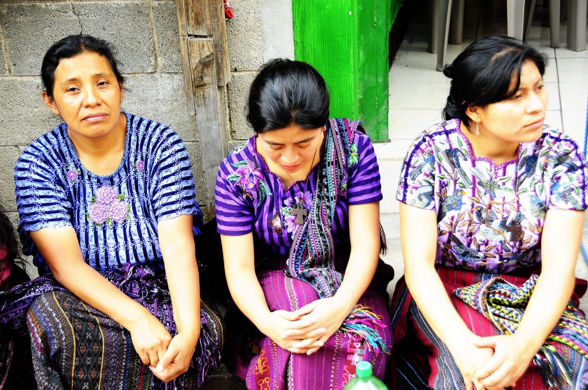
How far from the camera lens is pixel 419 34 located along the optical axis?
19.3 ft

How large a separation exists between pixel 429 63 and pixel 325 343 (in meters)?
3.56

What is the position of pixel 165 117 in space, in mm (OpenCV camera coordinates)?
(-667, -402, 3111)

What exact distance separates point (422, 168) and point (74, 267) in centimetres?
135

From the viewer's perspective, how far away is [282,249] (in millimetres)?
2365

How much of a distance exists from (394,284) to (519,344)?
1.16m

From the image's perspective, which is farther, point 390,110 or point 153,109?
point 390,110

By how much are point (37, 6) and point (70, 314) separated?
1580 millimetres

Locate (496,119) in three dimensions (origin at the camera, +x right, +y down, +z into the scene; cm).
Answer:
(66, -24, 194)

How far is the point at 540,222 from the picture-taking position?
80.7 inches

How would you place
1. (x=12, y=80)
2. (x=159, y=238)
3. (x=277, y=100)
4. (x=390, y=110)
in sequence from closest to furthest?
(x=277, y=100) < (x=159, y=238) < (x=12, y=80) < (x=390, y=110)

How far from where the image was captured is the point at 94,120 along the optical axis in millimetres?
2254

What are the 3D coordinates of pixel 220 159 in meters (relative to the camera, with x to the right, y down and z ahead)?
(-0.34, -0.17, 2.80)

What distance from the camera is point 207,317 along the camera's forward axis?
229 centimetres

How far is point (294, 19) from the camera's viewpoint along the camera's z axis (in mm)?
2883

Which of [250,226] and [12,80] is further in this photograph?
[12,80]

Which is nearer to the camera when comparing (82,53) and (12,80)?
(82,53)

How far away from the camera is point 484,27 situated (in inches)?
231

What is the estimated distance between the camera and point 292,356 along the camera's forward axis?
2025 mm

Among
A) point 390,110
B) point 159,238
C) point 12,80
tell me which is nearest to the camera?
point 159,238

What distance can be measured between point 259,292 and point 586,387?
3.66 ft

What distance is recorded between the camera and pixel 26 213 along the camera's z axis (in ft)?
7.55

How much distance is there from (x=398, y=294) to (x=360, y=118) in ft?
4.67
